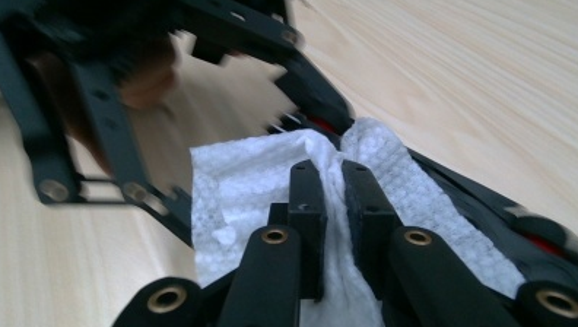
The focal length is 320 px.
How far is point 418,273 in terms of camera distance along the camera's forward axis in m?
0.055

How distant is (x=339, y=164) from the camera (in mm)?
90

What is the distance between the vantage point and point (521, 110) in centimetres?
17.9

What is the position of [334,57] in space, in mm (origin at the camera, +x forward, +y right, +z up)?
(223, 33, 75)

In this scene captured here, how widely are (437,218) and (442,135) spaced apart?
0.100m

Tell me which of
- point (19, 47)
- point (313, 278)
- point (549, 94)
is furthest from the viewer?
point (549, 94)

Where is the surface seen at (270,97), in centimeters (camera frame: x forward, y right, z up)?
(20.5, -1.2, 4.3)

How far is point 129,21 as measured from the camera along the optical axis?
111mm

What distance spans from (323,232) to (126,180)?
6.9 centimetres

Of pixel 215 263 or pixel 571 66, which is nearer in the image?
pixel 215 263

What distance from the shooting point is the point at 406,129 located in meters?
0.179

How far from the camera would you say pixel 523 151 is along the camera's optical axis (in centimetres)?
16.3

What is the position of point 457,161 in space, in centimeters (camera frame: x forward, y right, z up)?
(16.3, 8.8, 0.1)

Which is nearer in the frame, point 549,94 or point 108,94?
point 108,94

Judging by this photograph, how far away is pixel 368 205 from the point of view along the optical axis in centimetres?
7.2

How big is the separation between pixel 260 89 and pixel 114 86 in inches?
4.34

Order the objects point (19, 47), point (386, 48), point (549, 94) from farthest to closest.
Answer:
1. point (386, 48)
2. point (549, 94)
3. point (19, 47)

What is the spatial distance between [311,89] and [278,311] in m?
0.104

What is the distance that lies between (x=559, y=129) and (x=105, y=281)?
0.794 ft

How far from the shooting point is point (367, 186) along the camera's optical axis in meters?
0.078

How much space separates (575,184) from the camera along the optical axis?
149 mm

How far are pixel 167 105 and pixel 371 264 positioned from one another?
178 millimetres
